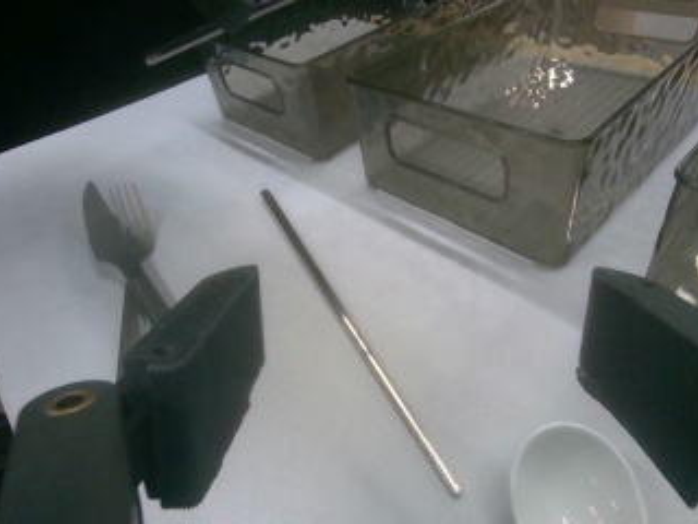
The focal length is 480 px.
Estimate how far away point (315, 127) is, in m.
0.347
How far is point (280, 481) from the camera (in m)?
0.188
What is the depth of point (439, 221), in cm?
29.5
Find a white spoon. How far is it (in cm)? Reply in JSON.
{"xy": [572, 481], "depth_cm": 16.3}
